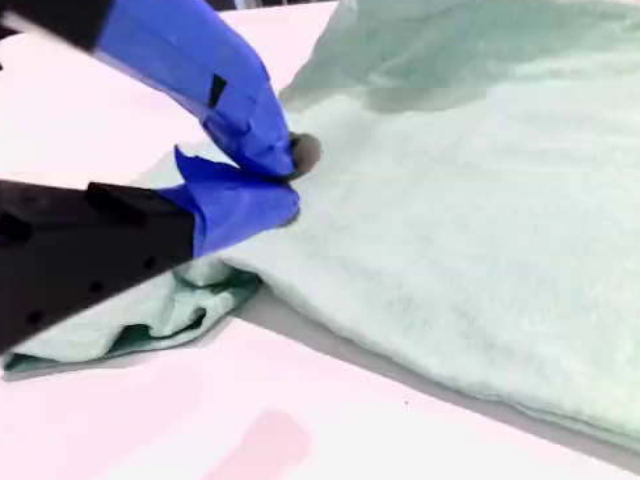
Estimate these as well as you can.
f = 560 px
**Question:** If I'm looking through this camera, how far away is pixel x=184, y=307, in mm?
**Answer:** 171 millimeters

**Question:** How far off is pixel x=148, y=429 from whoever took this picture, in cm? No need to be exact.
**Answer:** 14 centimeters

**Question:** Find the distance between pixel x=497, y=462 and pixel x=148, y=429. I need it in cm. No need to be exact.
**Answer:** 8 centimeters

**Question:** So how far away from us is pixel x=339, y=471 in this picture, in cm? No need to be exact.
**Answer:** 12 centimeters

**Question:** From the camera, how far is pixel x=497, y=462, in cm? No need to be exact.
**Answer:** 11 centimeters

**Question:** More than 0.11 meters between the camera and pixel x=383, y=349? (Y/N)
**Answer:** Y

